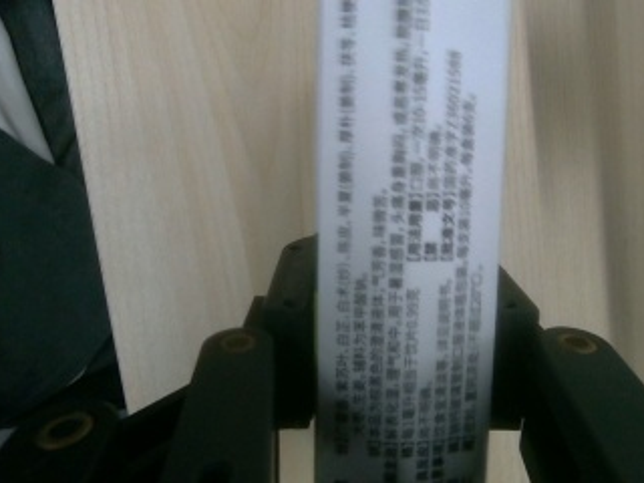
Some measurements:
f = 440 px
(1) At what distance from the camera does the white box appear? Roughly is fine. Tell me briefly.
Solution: Looks like 6 cm.
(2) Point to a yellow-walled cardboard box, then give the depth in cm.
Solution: I can't see the yellow-walled cardboard box here.
